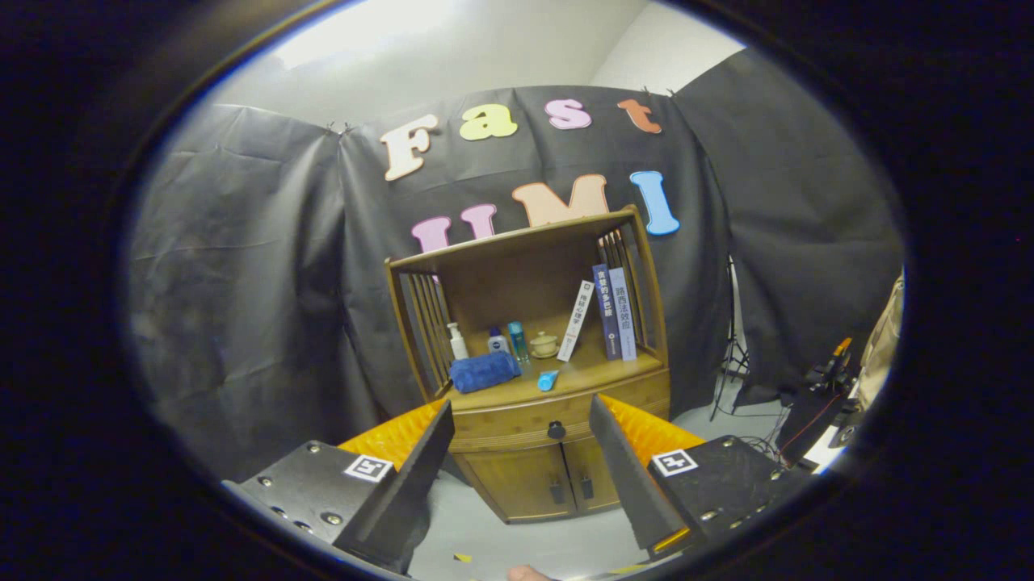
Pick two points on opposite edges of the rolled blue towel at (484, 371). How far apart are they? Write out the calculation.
True size ≈ 17.3 cm
Edges: (450, 379), (517, 365)
Size in pixels = √((517 − 450)² + (379 − 365)²) = 68 px
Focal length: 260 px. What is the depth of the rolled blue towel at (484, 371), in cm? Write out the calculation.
Depth = focal length × true size / size in pixels = 260 × 17.3 / 68 = 66.1 cm
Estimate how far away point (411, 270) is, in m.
0.611
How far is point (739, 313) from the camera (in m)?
0.991
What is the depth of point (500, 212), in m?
0.846
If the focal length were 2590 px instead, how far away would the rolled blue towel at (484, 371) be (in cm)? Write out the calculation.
Depth = focal length × true size / size in pixels = 2590 × 17.3 / 68 = 658.9 cm
